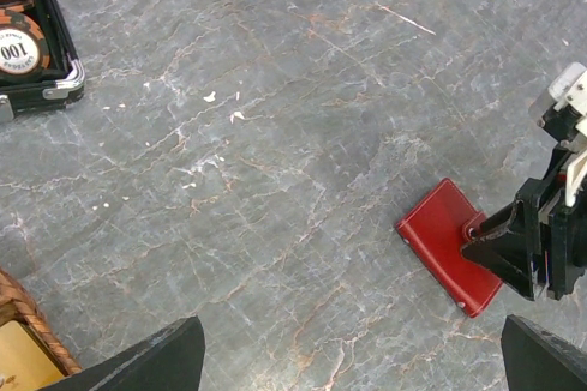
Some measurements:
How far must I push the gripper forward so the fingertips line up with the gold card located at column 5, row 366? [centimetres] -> Approx. 5.5cm
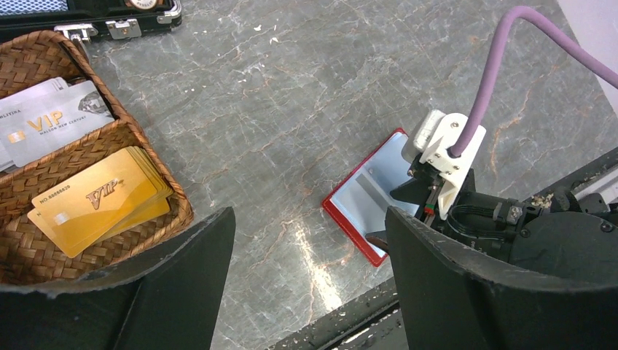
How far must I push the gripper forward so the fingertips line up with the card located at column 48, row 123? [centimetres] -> Approx. 13.7cm
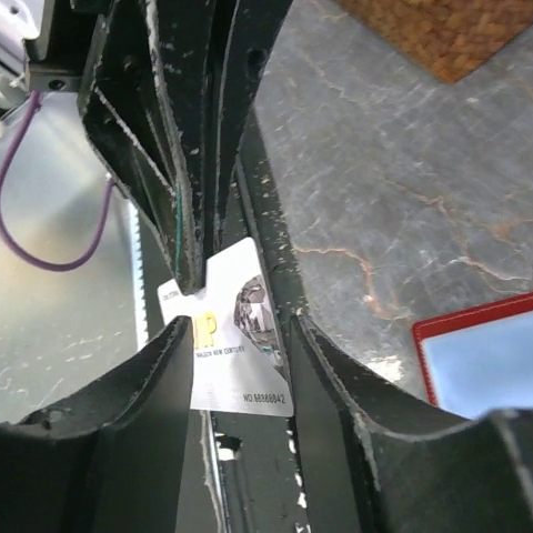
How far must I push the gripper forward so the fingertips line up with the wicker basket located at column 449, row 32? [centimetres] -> Approx. 23.8cm
